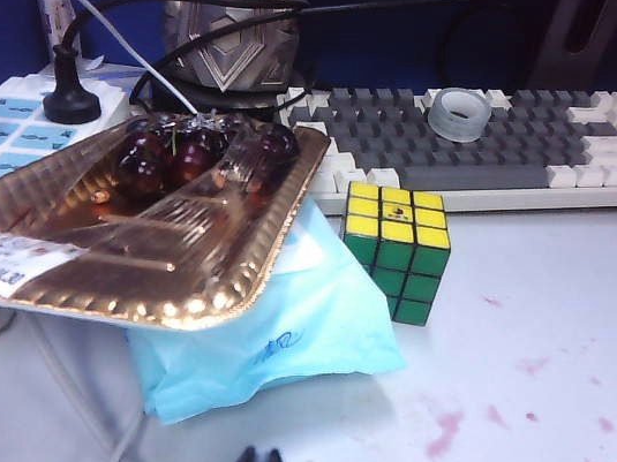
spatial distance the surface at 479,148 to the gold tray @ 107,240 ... 31 centimetres.
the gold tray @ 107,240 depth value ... 19 centimetres.
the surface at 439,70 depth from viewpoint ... 57 centimetres.
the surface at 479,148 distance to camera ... 41 centimetres.
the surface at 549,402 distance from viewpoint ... 26 centimetres.
